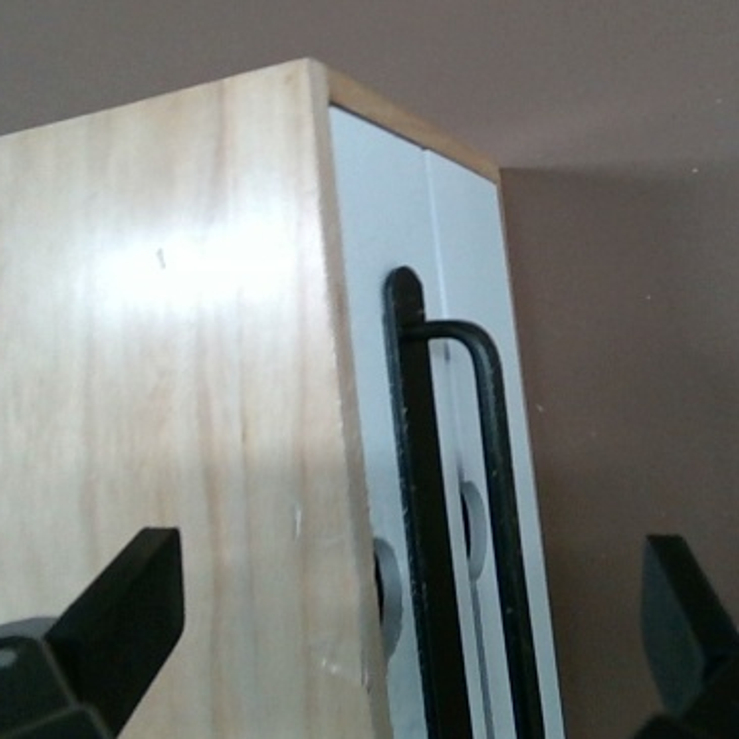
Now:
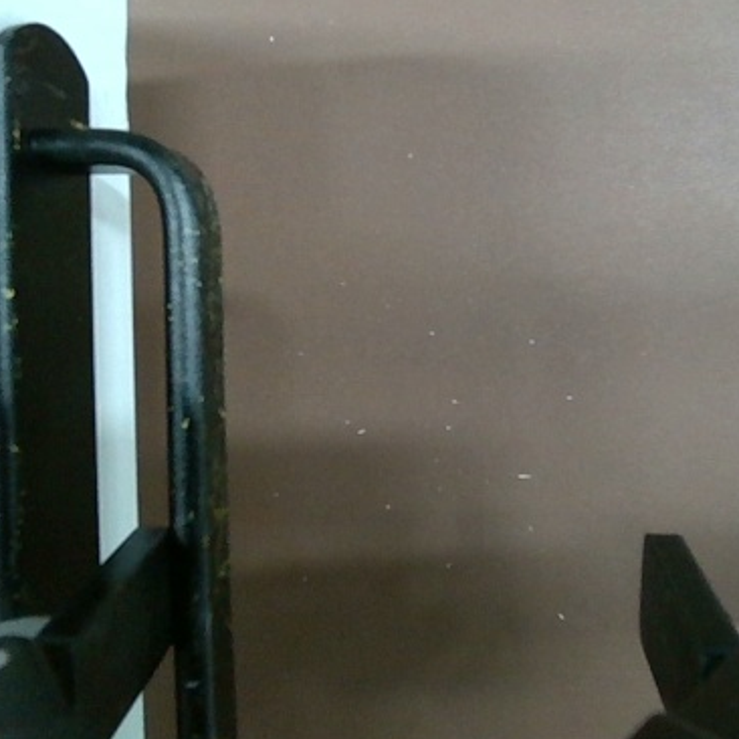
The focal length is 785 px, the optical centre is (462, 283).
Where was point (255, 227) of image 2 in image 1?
[692, 313]
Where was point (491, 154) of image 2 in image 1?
out of view
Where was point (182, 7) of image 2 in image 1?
[623, 154]
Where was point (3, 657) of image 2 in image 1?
on the gripper
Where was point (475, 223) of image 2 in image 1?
out of view
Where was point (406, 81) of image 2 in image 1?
out of view
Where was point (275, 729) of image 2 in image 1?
hidden
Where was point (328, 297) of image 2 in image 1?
out of view
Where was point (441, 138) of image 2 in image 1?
out of view
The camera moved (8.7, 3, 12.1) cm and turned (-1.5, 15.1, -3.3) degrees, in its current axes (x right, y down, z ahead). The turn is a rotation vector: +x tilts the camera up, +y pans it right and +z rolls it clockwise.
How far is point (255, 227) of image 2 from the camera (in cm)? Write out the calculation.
Same point in image 1: (692, 313)
Lens distortion: small
Without the rotation = (692, 313) rotated by (1.5, -15.1, 3.3) degrees = (477, 298)
Shift in x = 477 - 255 = 222 px
Pixels from centre = 477 - 462 = 15 px
Depth = (focal length * move right - pixels from centre * move ahead) / shift = (785 * 8.7 - 15 * 12.1) / 222 = (6829.5 - 181.5) / 222 = 6648 / 222 = 29.9 cm
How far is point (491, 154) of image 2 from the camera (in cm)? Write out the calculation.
Same point in image 1: out of view, so can't triangulate
Depth by eye ≈ 29.2 cm
